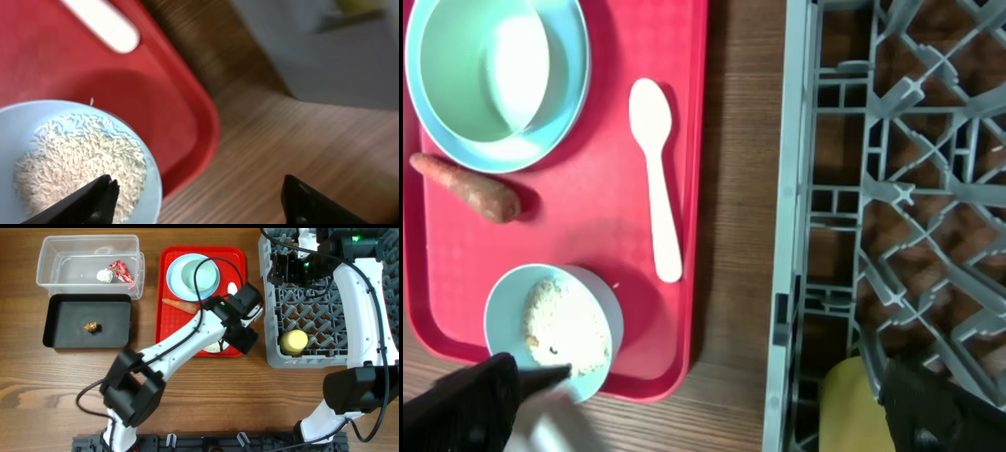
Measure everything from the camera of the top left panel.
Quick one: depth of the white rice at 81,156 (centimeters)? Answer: 15.2 centimeters
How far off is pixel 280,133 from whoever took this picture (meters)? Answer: 0.202 meters
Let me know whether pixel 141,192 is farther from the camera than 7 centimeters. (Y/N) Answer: Y
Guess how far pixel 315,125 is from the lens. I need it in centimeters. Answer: 20.8 centimeters
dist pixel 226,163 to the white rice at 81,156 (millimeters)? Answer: 120 millimeters
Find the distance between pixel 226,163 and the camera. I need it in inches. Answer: 7.8 inches
